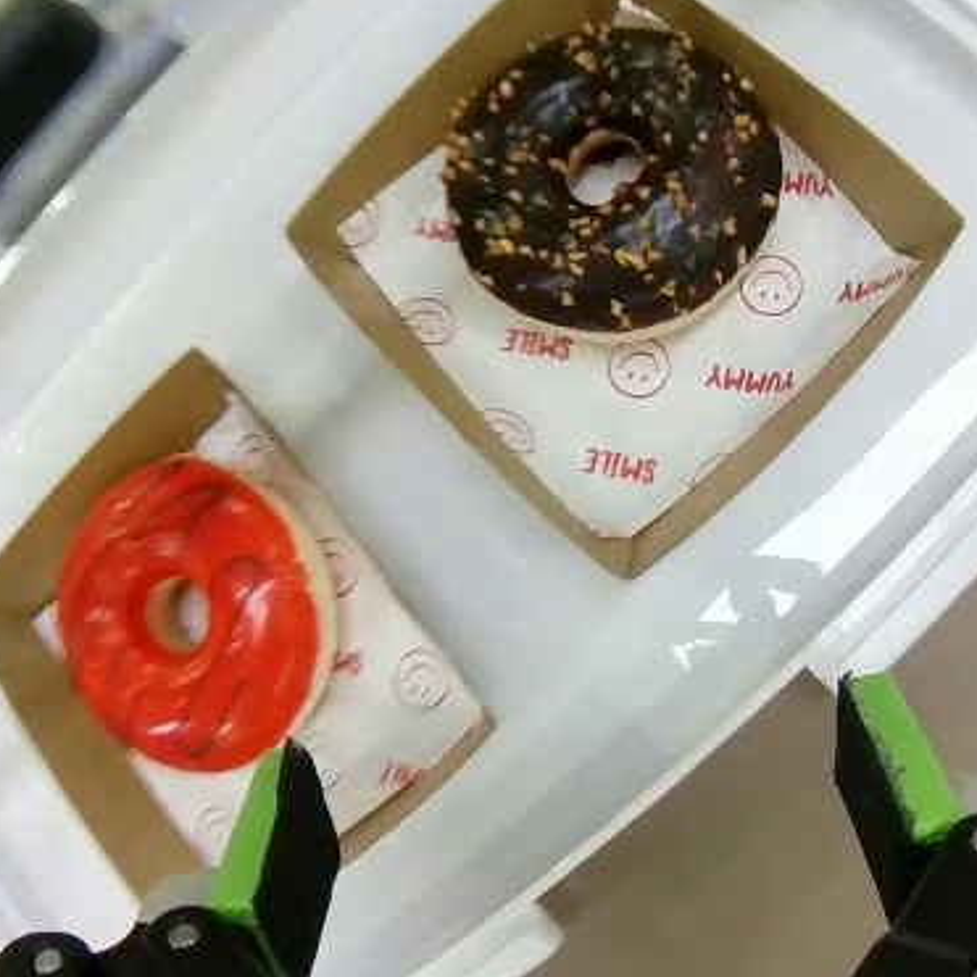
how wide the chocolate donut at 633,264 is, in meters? 0.089 meters
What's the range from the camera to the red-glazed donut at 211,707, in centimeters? 25.5 centimeters
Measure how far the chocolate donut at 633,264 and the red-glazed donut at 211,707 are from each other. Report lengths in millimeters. 167 millimeters
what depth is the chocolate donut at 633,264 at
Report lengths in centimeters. 23.5 centimeters
